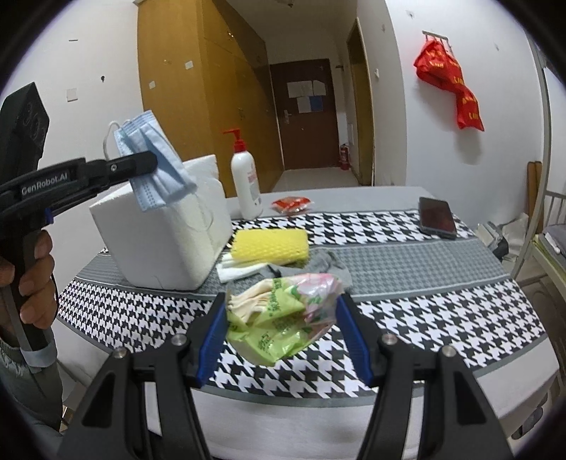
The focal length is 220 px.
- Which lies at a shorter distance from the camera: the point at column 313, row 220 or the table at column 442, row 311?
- The table at column 442, row 311.
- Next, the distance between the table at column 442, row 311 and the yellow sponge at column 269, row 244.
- 25.0 cm.
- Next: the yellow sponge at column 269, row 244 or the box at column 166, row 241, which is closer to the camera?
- The box.
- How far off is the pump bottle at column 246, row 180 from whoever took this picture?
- 42.3 cm.
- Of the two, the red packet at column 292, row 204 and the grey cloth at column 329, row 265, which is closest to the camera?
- The grey cloth.
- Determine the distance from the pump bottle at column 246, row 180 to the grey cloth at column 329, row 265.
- 25.0 cm.
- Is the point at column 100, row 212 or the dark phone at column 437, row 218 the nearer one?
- The point at column 100, row 212.
